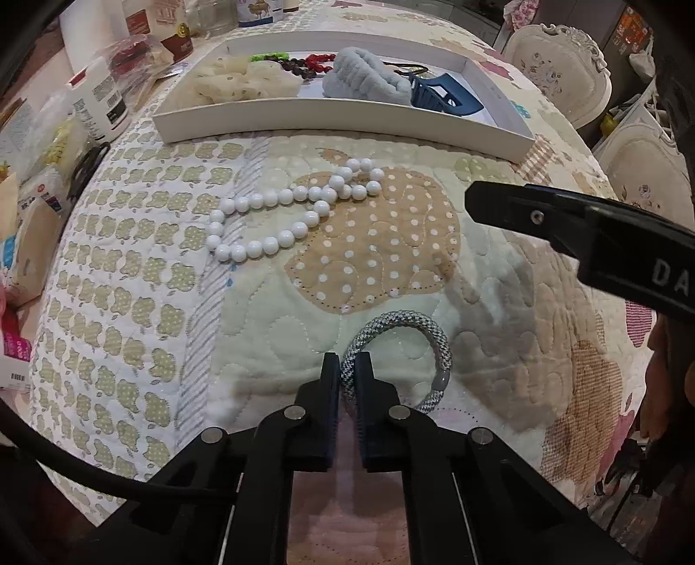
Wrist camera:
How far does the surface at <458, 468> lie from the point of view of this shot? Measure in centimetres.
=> It's roughly 6.3cm from the lens.
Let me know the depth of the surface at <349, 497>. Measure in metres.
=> 0.105m or so.
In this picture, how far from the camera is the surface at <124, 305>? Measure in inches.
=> Depth: 4.9in.
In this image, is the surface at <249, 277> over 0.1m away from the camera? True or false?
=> True.
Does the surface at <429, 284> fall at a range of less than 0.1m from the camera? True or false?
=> False.
